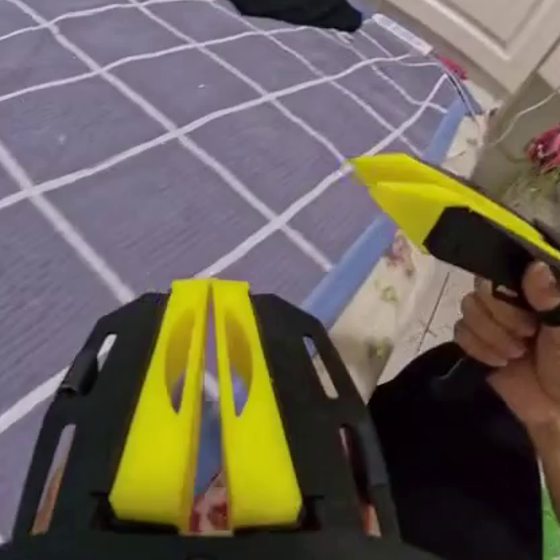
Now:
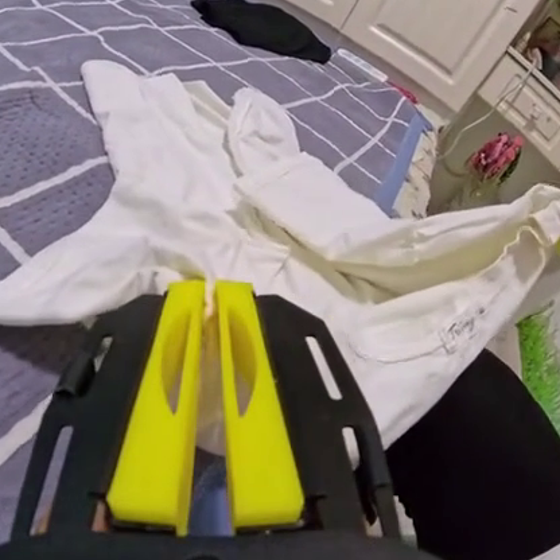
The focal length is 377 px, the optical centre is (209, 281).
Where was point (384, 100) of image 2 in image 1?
[421, 77]
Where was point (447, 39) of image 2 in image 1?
[502, 5]
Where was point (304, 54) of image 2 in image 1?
[328, 22]
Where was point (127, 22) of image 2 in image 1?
[99, 3]
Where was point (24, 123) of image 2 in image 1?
out of view
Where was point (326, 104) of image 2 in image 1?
[340, 86]
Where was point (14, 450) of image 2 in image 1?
out of view
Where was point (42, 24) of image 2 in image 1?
out of view
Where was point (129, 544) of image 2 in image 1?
on the gripper
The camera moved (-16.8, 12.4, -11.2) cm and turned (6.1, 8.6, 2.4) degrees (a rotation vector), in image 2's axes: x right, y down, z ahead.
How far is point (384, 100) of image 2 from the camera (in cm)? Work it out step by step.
Same point in image 1: (421, 77)
Lens distortion: too large to triangulate
Depth by eye ≈ 119.1 cm
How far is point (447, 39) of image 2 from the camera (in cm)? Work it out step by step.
Same point in image 1: (502, 5)
Lens distortion: too large to triangulate
Depth by eye ≈ 117.5 cm
